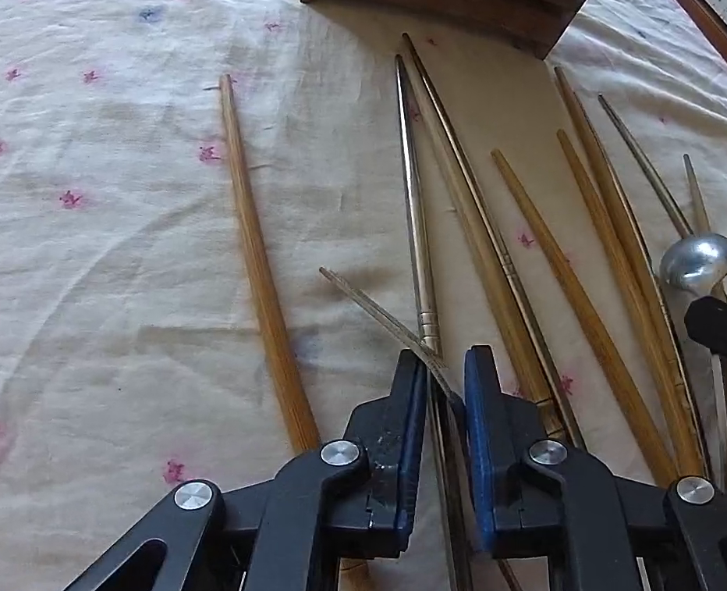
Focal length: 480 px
(1) Camera distance of the spot at x=279, y=315?
Solution: 13.3 cm.
(2) Would you say the spot at x=689, y=455 or the spot at x=214, y=59 is farther from the camera?
Solution: The spot at x=214, y=59.
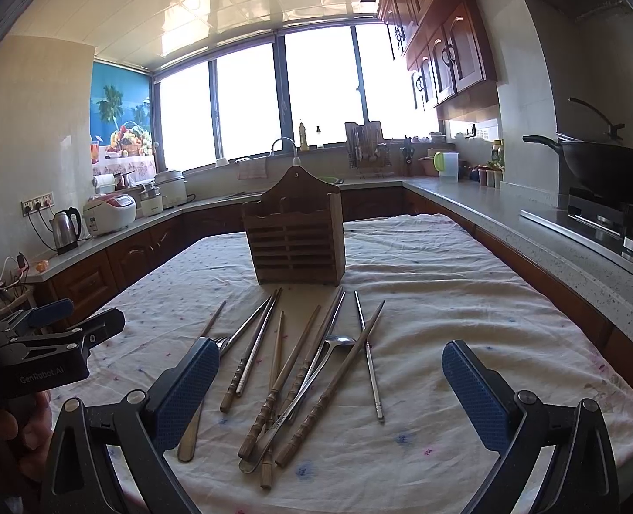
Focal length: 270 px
(3) Camera distance of the spot at x=285, y=468?
Solution: 14.0 cm.
(4) Would you say the spot at x=520, y=322 or the spot at x=150, y=323 is farther from the camera?
Solution: The spot at x=150, y=323.
